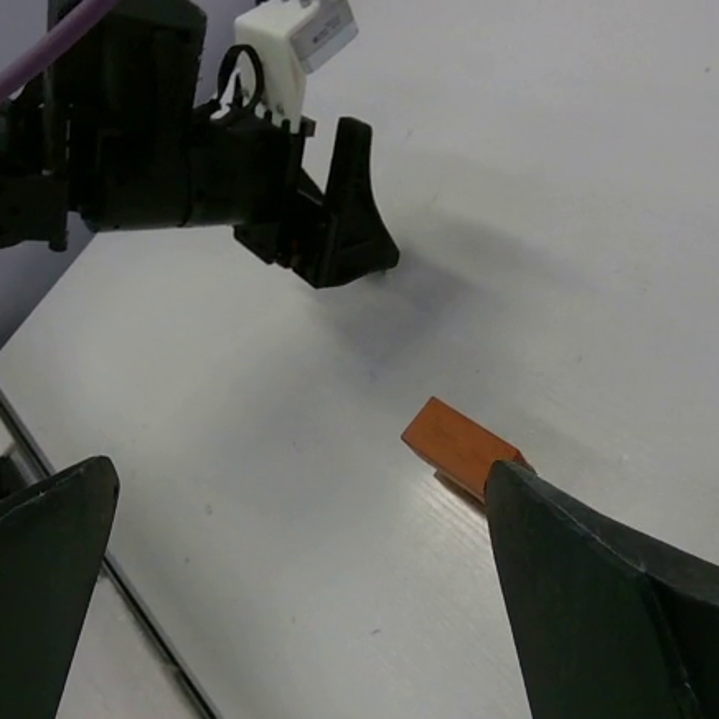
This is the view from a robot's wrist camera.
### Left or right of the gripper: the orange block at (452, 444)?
Right

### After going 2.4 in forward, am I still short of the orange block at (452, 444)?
Yes

